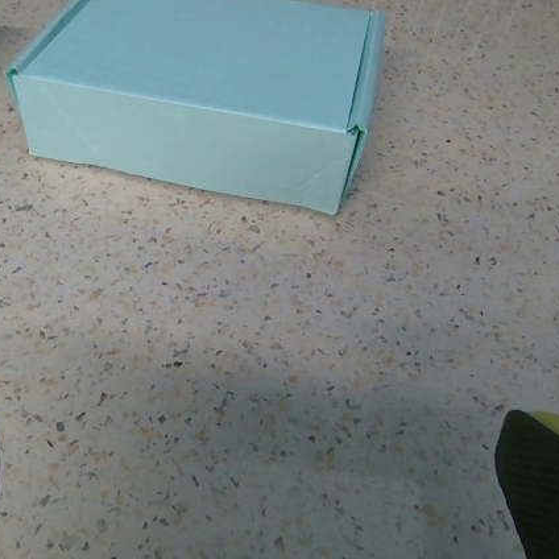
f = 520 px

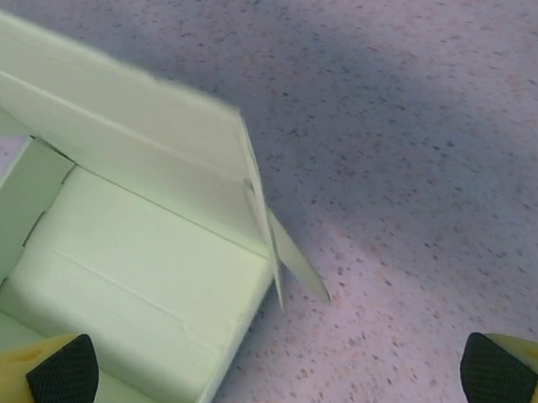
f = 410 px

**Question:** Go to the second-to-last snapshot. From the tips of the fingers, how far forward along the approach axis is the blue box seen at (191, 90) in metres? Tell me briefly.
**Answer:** 0.151 m in the pointing direction.

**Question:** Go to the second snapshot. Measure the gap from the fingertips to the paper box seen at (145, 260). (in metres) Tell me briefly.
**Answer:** Approximately 0.177 m.

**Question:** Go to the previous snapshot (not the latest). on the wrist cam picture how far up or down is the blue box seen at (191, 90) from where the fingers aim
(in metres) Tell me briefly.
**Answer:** About 0.036 m up.

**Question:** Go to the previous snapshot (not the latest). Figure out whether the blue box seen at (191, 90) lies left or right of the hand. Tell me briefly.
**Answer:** Left for the blue box seen at (191, 90).

